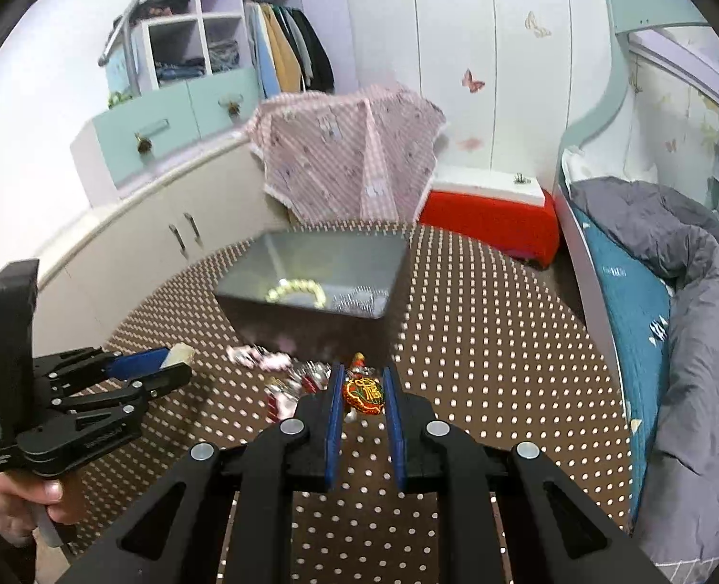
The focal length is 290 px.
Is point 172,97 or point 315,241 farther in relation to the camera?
point 172,97

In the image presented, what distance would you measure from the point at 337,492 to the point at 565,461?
15.7 cm

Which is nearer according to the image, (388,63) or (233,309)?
(233,309)

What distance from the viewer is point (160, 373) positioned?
0.16m

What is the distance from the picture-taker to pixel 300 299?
0.637ft

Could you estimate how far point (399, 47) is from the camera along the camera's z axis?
44.12 inches

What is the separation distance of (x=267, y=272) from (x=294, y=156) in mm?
940

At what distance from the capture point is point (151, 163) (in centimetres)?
68.9

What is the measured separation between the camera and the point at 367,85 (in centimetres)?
132.4

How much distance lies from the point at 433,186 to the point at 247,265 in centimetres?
126.6

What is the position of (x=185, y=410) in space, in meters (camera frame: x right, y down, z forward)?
(-0.150, 0.101, 0.207)

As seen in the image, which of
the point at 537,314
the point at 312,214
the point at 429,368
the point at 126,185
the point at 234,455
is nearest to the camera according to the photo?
the point at 234,455

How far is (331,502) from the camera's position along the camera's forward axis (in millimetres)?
150

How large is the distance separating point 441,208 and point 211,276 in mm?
1191

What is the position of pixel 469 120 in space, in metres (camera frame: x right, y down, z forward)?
(0.570, -0.897, 1.271)

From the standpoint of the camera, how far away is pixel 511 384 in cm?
19.6

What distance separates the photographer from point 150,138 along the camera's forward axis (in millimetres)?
651
